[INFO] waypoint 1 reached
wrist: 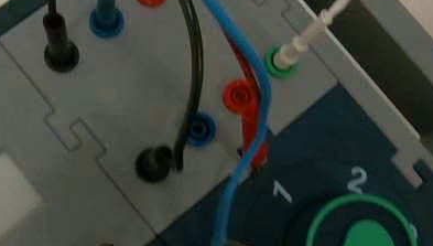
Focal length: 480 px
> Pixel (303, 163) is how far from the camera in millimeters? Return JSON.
{"value_mm": 195}
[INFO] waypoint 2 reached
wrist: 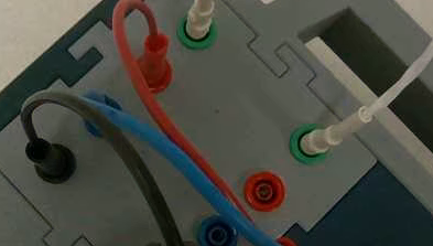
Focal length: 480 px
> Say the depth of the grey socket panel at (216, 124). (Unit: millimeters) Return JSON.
{"value_mm": 168}
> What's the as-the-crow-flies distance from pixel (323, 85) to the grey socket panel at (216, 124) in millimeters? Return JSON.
{"value_mm": 41}
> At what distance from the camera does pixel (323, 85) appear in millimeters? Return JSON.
{"value_mm": 178}
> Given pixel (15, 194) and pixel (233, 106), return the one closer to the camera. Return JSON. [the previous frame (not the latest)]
{"value": "pixel (15, 194)"}
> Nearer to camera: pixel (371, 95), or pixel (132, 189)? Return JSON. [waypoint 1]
{"value": "pixel (132, 189)"}
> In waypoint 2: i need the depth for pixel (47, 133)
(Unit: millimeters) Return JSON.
{"value_mm": 156}
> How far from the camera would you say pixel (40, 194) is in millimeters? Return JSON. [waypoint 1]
{"value_mm": 167}
